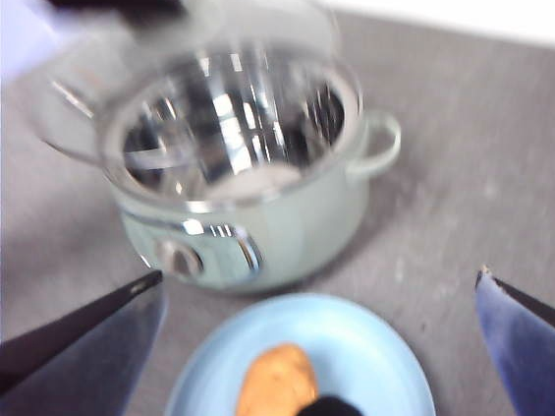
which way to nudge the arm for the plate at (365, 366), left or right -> Right
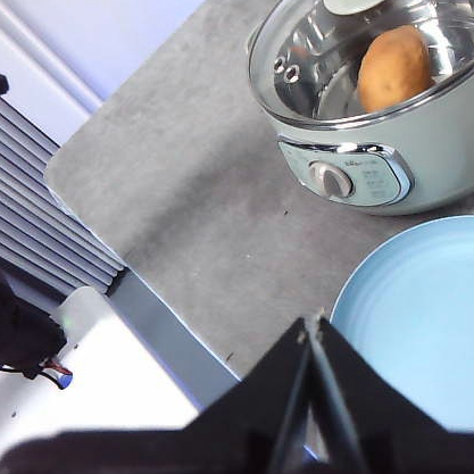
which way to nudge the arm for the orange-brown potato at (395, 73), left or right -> Right
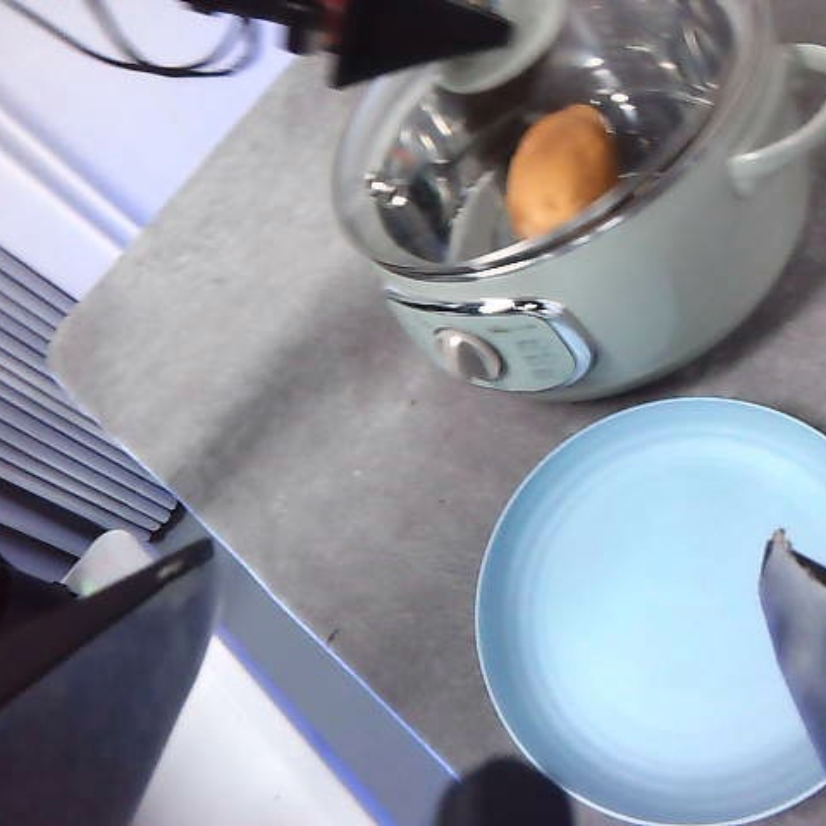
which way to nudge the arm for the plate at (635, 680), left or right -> Right
